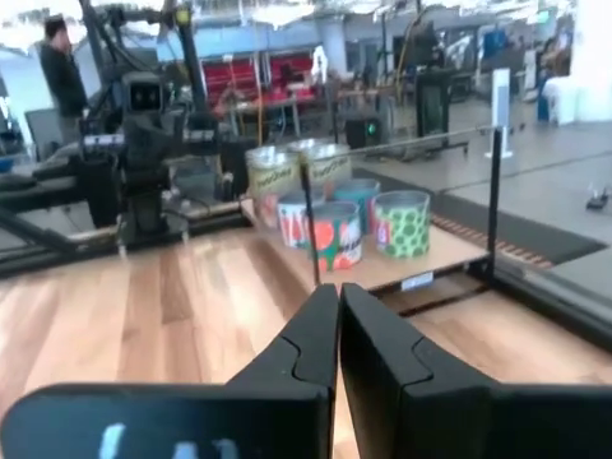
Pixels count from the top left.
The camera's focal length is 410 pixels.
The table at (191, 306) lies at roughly 0.50 m from the camera.
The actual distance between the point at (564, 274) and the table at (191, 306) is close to 2.29 m.
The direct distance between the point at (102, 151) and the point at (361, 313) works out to 0.54 m.
